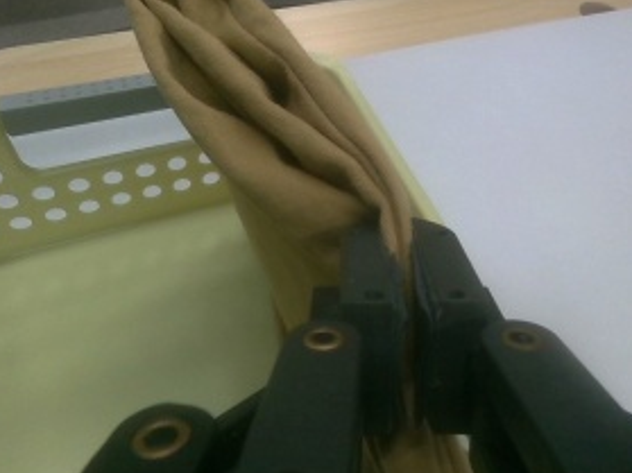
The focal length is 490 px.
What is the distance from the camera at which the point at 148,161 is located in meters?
0.240

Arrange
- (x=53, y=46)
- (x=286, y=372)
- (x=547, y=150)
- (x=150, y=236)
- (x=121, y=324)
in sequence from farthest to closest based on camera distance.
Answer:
(x=53, y=46), (x=547, y=150), (x=150, y=236), (x=121, y=324), (x=286, y=372)

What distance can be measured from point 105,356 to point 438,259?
0.607 feet

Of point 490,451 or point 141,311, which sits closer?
point 490,451

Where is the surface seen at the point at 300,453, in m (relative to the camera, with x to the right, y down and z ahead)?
(-0.002, 0.023, 0.052)

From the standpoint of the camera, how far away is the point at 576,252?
285 mm

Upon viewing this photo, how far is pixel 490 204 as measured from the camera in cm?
30.0

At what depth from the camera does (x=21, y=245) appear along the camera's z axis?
0.811 feet

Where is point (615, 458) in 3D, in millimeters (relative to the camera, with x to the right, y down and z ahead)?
(31, 23, 48)

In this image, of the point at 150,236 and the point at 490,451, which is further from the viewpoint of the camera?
the point at 150,236

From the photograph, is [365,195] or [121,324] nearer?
[365,195]

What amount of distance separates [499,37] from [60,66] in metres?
0.341

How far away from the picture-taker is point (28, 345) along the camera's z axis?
22.7cm

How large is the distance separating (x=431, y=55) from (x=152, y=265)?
0.262m

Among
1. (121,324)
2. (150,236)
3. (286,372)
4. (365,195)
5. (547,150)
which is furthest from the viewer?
(547,150)

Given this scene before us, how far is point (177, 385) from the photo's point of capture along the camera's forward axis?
0.222m

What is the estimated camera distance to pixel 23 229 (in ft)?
0.792

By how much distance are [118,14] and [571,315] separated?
4.780 ft

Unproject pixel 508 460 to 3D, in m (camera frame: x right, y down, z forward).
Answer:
(0.026, 0.030, 0.065)

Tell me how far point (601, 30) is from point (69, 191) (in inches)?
17.45

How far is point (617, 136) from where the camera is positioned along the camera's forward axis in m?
0.345

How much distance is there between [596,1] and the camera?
0.488 metres

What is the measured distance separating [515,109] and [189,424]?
35.0 centimetres
